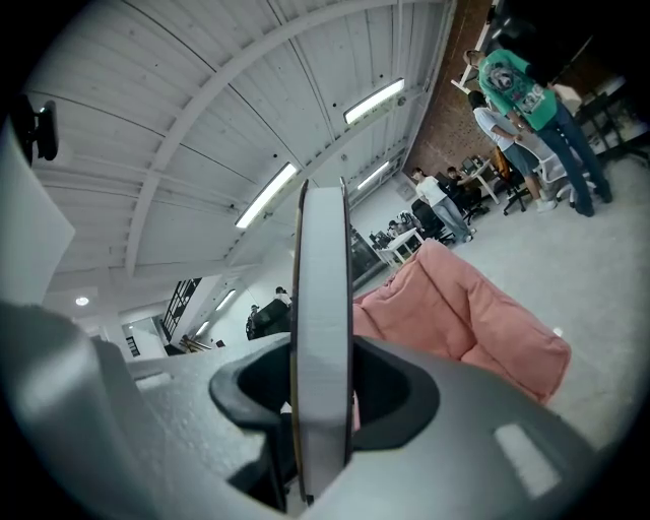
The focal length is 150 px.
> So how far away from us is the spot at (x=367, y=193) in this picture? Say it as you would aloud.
five hundred centimetres
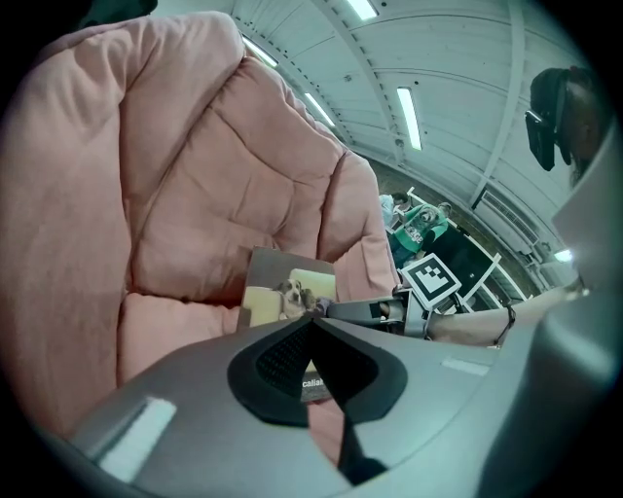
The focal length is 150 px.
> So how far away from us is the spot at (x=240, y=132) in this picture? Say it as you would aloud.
twenty-one centimetres
